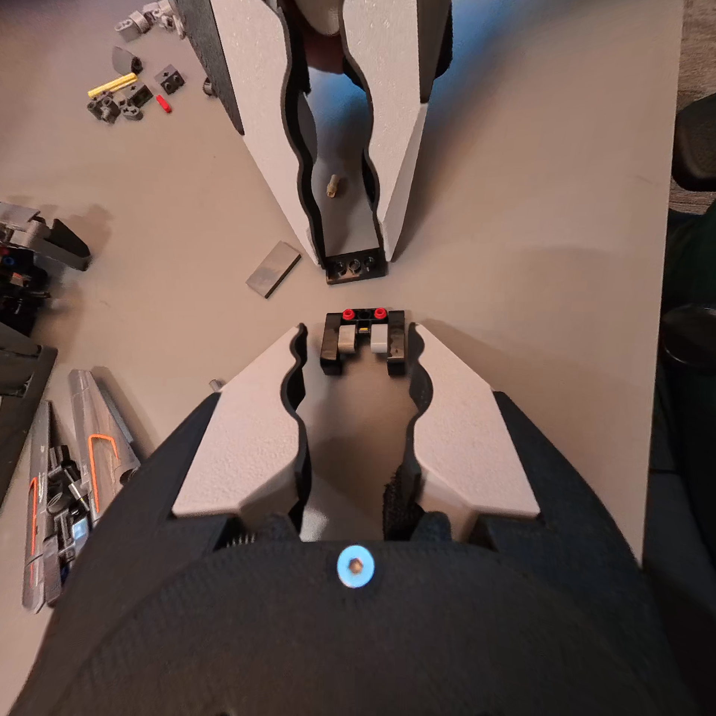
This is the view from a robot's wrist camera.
Point x=714, y=451 sits 13 cm from the camera.
Point x=49, y=115 appears at a camera distance of 24 cm.
Point x=564, y=126 is at a depth of 17 cm.
Looking through the camera, point x=536, y=192 is about 16 cm away.
The camera sees point x=549, y=455 at a depth of 7 cm.
The image puts point x=88, y=311 at a depth of 19 cm.
Point x=483, y=72 is at a depth of 18 cm.
The straight-line distance between point x=88, y=311 and point x=49, y=115 is 18 cm.
